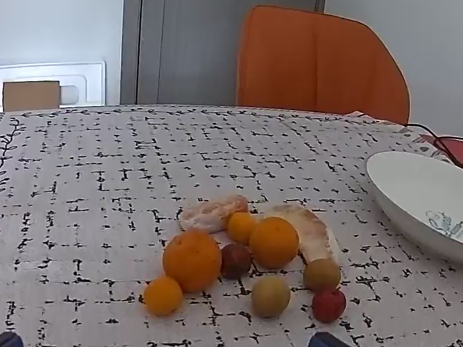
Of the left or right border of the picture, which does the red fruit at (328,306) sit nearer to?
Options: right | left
right
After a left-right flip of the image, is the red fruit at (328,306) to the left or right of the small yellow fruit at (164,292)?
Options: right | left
left
